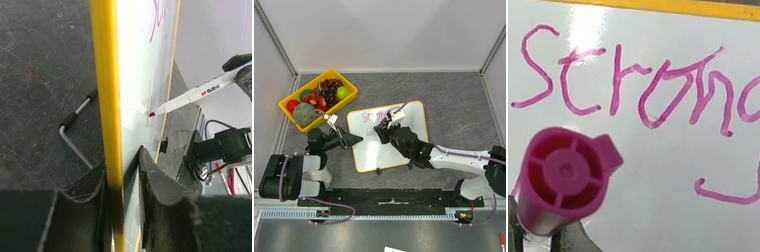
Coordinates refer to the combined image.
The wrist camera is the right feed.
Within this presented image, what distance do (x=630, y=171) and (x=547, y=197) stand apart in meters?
0.128

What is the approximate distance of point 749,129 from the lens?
187 mm

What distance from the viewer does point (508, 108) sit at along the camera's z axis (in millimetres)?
211

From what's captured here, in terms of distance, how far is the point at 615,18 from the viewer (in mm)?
198

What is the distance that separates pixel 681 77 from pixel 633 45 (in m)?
0.025

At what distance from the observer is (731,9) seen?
0.187 metres

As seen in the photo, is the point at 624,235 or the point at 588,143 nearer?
the point at 588,143

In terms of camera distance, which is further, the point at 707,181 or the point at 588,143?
the point at 707,181

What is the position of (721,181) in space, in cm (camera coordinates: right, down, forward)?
(3.4, 2.3, 19.0)

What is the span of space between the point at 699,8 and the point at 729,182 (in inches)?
2.78

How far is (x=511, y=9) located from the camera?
0.208 metres

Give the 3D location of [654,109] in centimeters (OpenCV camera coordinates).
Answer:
(0.8, -0.7, 19.5)

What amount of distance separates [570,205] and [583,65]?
0.136 m

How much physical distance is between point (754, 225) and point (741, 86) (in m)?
0.055

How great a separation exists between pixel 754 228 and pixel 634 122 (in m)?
0.065

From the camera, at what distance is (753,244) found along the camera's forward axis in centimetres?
18.8

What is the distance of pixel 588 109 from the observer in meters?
0.202

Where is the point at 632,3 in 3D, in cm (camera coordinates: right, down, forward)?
(-0.2, -5.1, 19.6)

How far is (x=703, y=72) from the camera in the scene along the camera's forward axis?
0.191 metres

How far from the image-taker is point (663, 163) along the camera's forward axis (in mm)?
195
